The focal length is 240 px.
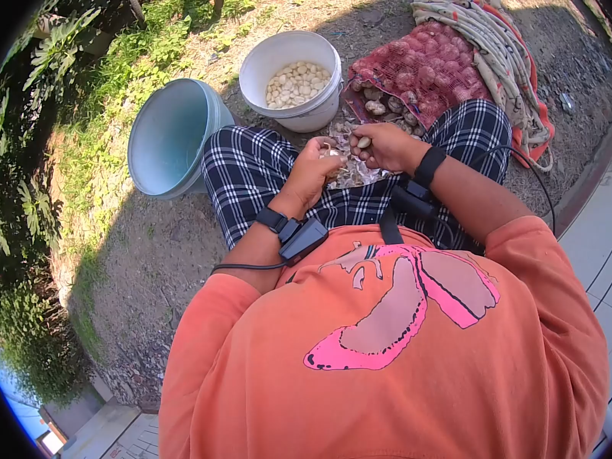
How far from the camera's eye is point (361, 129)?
1.107 ft

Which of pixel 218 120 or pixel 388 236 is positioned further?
pixel 218 120

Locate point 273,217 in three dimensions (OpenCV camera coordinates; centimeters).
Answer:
(-4.4, -1.7, 31.9)

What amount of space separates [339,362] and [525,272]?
20.7 centimetres

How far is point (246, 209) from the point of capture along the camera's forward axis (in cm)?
36.0

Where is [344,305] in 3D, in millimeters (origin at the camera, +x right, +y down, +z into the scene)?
(35, 69, 204)

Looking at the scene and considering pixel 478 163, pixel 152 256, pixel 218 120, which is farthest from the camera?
pixel 152 256

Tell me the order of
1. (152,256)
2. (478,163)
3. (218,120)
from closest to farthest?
(478,163)
(218,120)
(152,256)

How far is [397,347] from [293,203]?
0.228 m

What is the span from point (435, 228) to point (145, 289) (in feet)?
4.052

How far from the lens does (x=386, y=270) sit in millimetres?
205

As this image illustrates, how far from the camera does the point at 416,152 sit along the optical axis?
291 millimetres

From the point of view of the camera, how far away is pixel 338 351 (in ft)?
0.501

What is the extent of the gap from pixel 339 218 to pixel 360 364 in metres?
0.283

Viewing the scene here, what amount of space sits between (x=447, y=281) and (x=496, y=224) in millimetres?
135

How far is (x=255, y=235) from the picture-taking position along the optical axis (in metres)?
0.317

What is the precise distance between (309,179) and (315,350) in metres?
0.228

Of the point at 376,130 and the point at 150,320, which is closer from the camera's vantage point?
the point at 376,130

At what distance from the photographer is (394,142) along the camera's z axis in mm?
305

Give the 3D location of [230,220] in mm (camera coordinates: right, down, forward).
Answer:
(-121, -15, 366)

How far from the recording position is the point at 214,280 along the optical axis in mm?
286

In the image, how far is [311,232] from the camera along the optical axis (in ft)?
1.014
